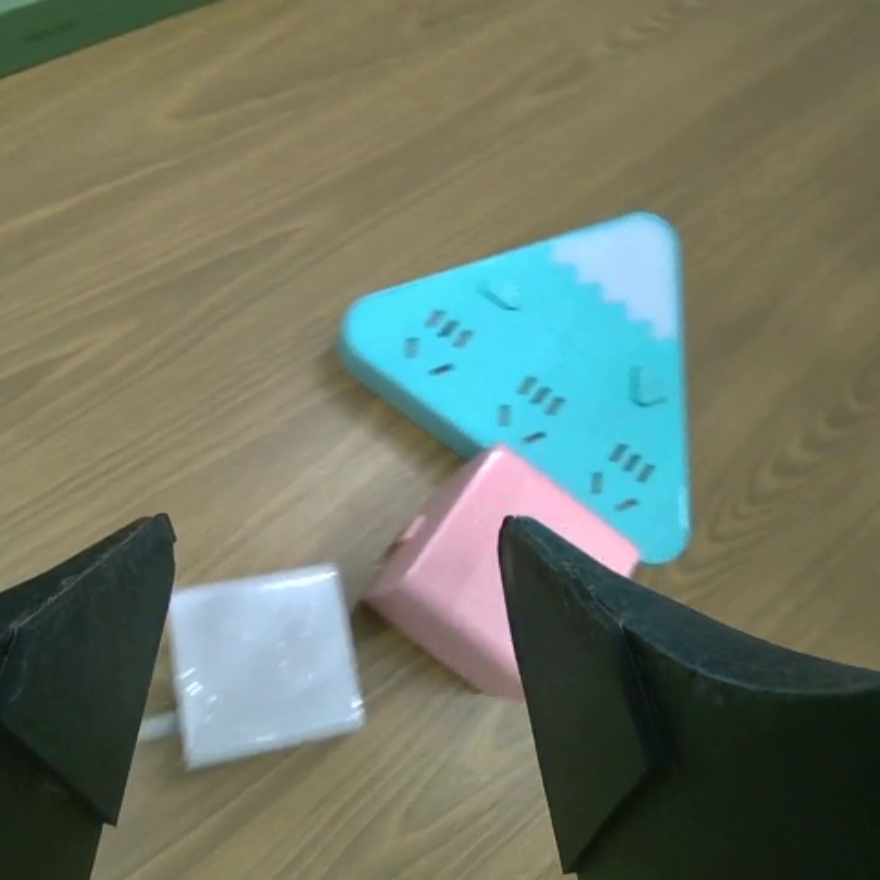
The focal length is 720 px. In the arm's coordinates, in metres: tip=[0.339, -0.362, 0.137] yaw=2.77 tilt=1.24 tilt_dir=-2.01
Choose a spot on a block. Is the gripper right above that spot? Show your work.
Block: at (263, 651)
Spot straight below the gripper: (294, 593)
Error right in the picture ~ -0.010 m
Error up in the picture ~ -0.019 m
Picture right, in the arm's axes = (cos(yaw), sin(yaw)) = (cos(2.77), sin(2.77)) = (-0.932, 0.363)
Picture up, in the arm's axes = (-sin(yaw), cos(yaw)) = (-0.363, -0.932)
Move = error right * picture right + error up * picture up = -0.010 * (-0.932, 0.363) + (-0.019) * (-0.363, -0.932) = (0.016, 0.014) m
Goal = tip + move = (0.339, -0.362) + (0.016, 0.014) = (0.355, -0.348) m
Length of the move = sqrt(0.016**2 + 0.014**2) = 0.021 m
Lined up (within 0.02 m)? 0.021 >= 0.02, so no
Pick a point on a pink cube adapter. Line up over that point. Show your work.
Pink cube adapter: at (439, 585)
Spot straight below the gripper: (294, 593)
Error right in the picture ~ 0.039 m
Error up in the picture ~ -0.002 m
Picture right, in the arm's axes = (cos(yaw), sin(yaw)) = (cos(2.77), sin(2.77)) = (-0.932, 0.363)
Picture up, in the arm's axes = (-sin(yaw), cos(yaw)) = (-0.363, -0.932)
Move = error right * picture right + error up * picture up = 0.039 * (-0.932, 0.363) + (-0.002) * (-0.363, -0.932) = (-0.036, 0.016) m
Goal = tip + move = (0.339, -0.362) + (-0.036, 0.016) = (0.303, -0.346) m
Length of the move = sqrt((-0.036)**2 + 0.016**2) = 0.039 m
Already lined up (within 0.02 m)? 0.039 >= 0.02, so no
